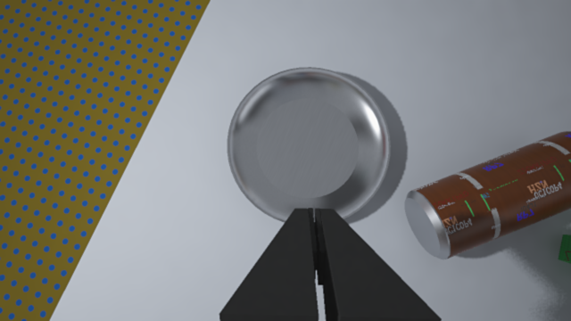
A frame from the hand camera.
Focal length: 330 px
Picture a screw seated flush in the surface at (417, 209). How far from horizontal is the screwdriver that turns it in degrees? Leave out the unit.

1

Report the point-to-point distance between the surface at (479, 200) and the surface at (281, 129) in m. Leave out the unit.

0.16

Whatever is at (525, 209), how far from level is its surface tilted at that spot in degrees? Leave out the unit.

24

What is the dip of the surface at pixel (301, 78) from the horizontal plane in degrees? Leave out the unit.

33

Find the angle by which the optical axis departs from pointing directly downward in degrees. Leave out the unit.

10

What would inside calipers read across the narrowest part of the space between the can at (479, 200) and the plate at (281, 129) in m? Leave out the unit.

0.02

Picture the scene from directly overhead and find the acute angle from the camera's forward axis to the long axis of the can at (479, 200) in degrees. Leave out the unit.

73

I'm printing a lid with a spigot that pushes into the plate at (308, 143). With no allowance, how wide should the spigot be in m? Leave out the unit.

0.13

